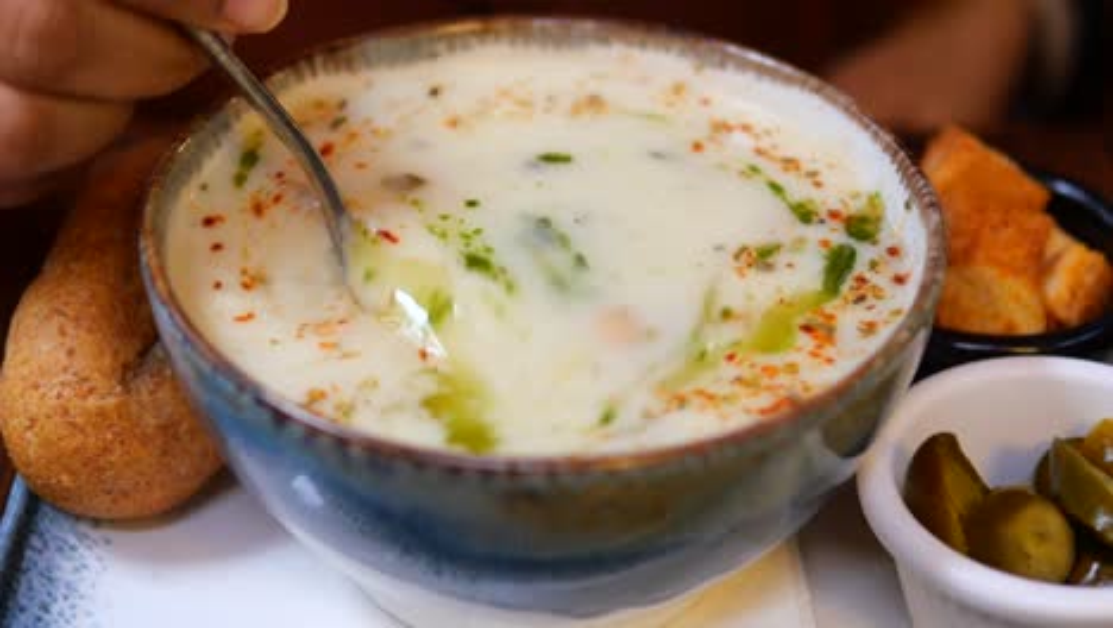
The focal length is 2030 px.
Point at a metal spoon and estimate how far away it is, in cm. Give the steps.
Location: (312, 172)
Edges: (193, 27), (434, 353)
Span in pixels = sqrt((434 - 193)**2 + (353 - 27)**2) = 405 px
Real span ~ 7.5 cm
Distance = focal length * real span / span in pixels = 2030 * 7.5 / 405 = 37.6 cm
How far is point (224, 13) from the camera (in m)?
0.360
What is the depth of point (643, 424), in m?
0.336
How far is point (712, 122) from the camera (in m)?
0.425
